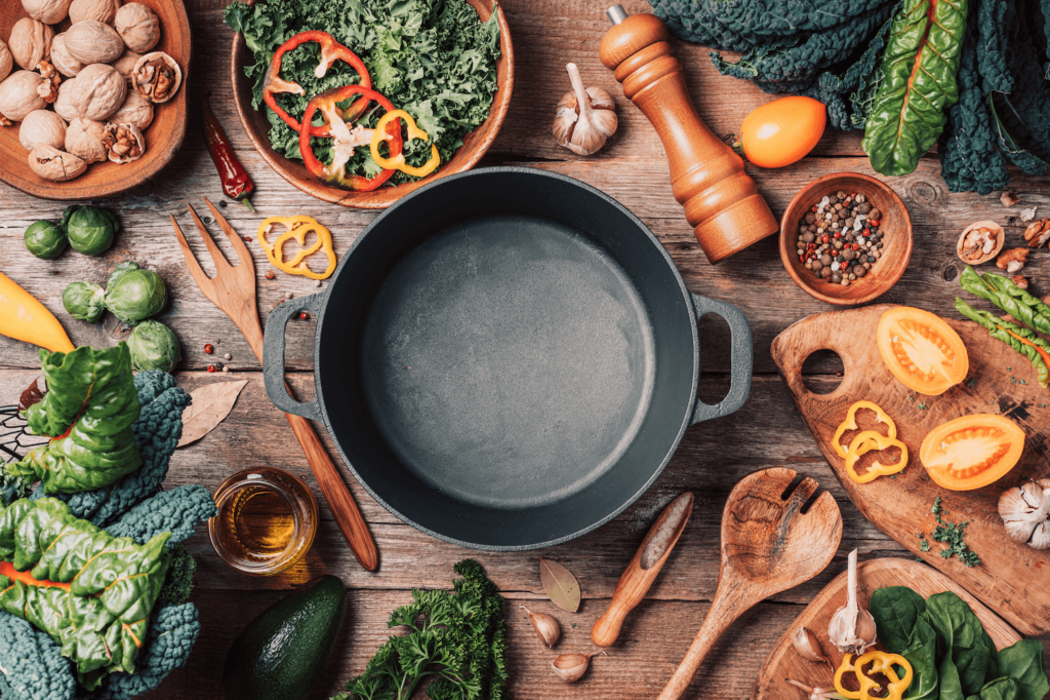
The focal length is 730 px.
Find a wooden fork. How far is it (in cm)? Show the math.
Location: (247, 320)
Edge pixels: (190, 207), (373, 570)
Apparent size = sqrt((373 - 190)^2 + (570 - 207)^2) = 407 px
True size: about 28.7 cm
Depth = focal length * true size / apparent size = 730 * 28.7 / 407 = 51.5 cm
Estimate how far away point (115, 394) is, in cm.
39.2
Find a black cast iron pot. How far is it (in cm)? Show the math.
Location: (508, 357)
Edge pixels: (264, 361), (751, 357)
Apparent size = sqrt((751 - 264)^2 + (361 - 357)^2) = 487 px
True size: about 34.3 cm
Depth = focal length * true size / apparent size = 730 * 34.3 / 487 = 51.4 cm
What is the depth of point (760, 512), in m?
0.504
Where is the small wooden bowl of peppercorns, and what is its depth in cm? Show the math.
Location: (845, 238)
Edge pixels: (790, 274), (902, 202)
Apparent size = sqrt((902 - 790)^2 + (274 - 202)^2) = 133 px
True size: about 9.2 cm
Depth = focal length * true size / apparent size = 730 * 9.2 / 133 = 50.5 cm
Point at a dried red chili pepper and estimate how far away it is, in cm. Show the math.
Location: (226, 160)
Edge pixels: (202, 101), (252, 210)
Apparent size = sqrt((252 - 202)^2 + (210 - 101)^2) = 120 px
True size: about 8.5 cm
Depth = focal length * true size / apparent size = 730 * 8.5 / 120 = 51.7 cm
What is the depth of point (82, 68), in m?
0.493
